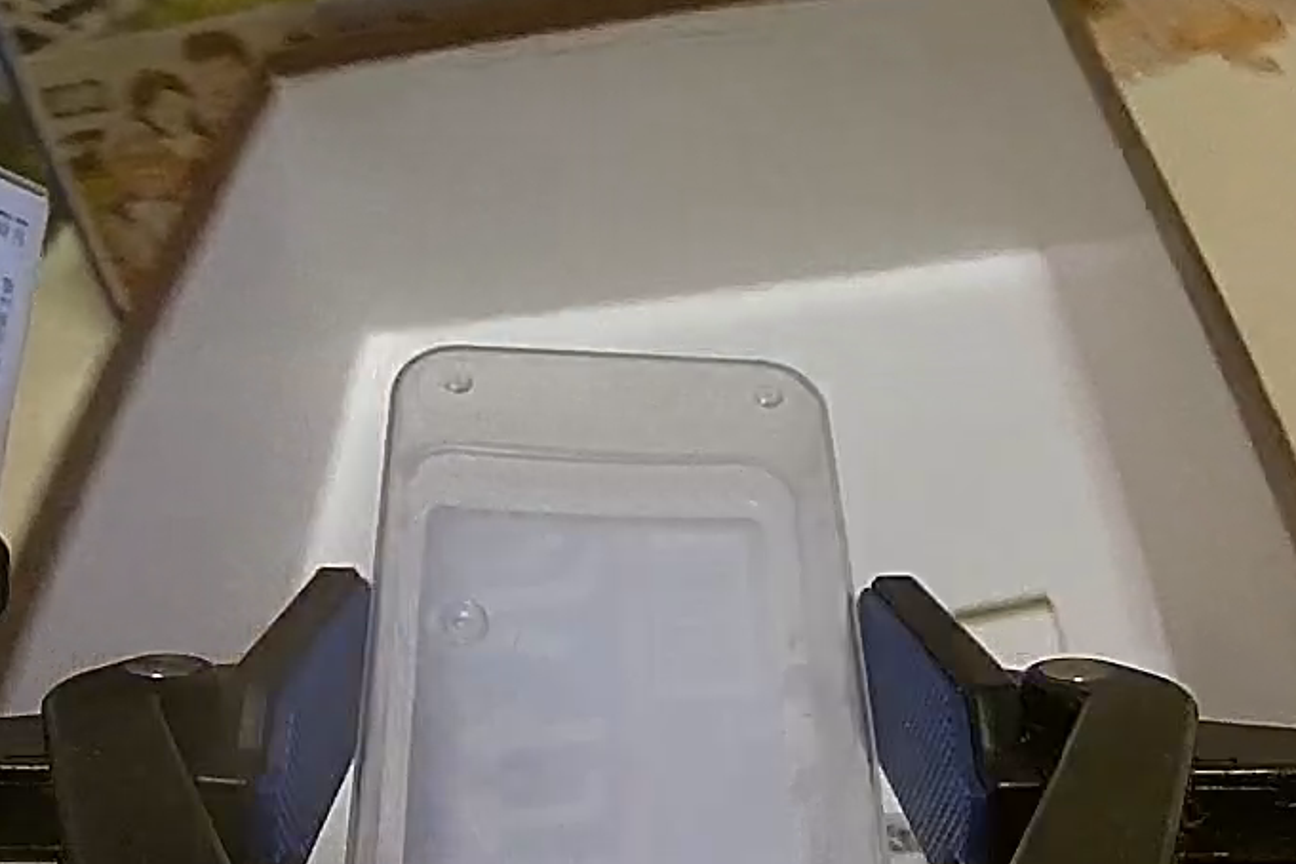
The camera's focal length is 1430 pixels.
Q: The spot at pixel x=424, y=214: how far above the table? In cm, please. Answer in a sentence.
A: Its height is 5.0 centimetres.
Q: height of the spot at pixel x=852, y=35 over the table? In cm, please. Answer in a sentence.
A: It's 9.4 centimetres up.
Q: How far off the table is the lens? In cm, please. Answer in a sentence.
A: The camera is at 31.0 centimetres.
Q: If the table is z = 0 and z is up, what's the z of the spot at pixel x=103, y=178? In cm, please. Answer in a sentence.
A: Its height is 7.5 centimetres.
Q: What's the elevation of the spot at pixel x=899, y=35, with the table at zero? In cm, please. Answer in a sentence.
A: It's 9.2 centimetres up.
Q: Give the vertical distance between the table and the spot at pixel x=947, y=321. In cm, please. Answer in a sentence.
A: It's 0.0 centimetres up.
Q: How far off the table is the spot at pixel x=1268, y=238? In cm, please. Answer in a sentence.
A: It's 0.0 centimetres up.
